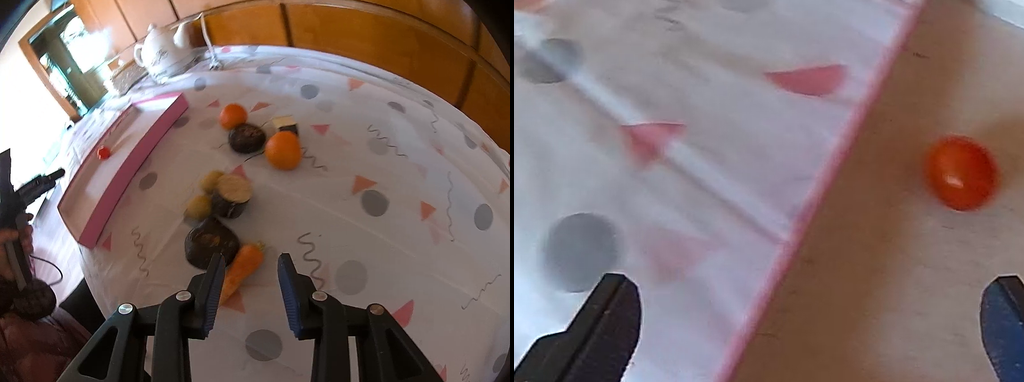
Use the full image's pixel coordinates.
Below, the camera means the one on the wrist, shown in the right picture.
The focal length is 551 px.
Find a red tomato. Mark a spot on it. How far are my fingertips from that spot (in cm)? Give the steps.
Where the fingertips would meet: pixel (808, 275), depth ≈ 13.1 cm
Red tomato: pixel (961, 172), depth ≈ 20.4 cm
Ahead = object depth - fingertip depth = 20.4 - 13.1 = 7.3 cm
Right of the fingertips ≈ 5.9 cm
Down from the fingertips ≈ -1.9 cm
Total distance = √(ahead² + right² + down²) = √(7.3² + 5.9² + (-1.9)²) = 9.6 cm
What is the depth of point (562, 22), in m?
0.258
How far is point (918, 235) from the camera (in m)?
0.208
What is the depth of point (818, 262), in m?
0.194
